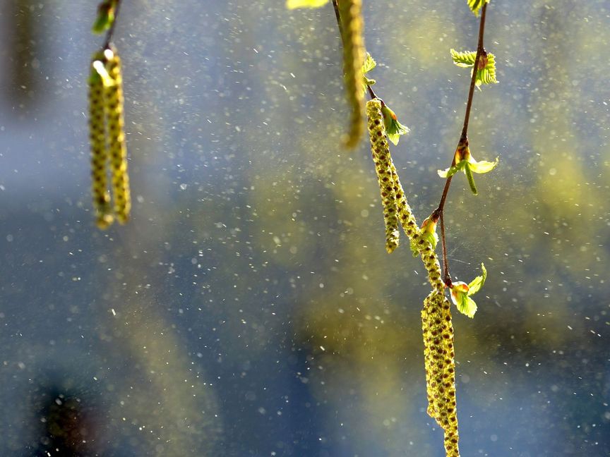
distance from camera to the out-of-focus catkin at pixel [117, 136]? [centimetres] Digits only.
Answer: 33.5
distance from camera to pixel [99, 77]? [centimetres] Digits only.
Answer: 32.0
